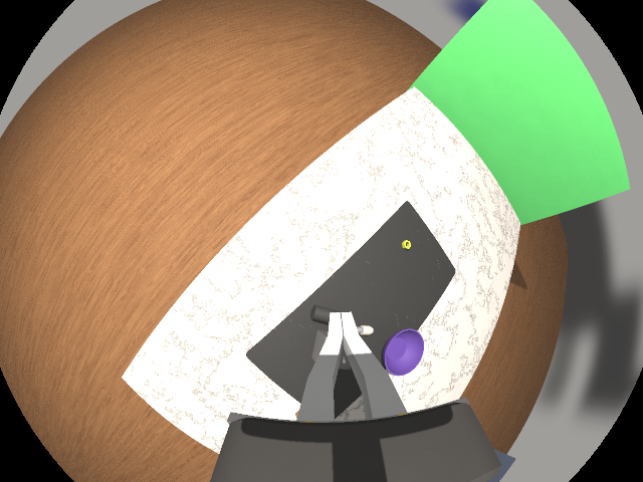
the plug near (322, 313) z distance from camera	32.0 cm
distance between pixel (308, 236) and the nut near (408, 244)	20.4 cm
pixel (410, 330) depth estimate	35.2 cm
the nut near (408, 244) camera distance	41.2 cm
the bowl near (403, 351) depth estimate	36.8 cm
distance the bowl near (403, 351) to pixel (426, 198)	34.6 cm
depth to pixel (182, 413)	23.8 cm
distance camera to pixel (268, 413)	28.4 cm
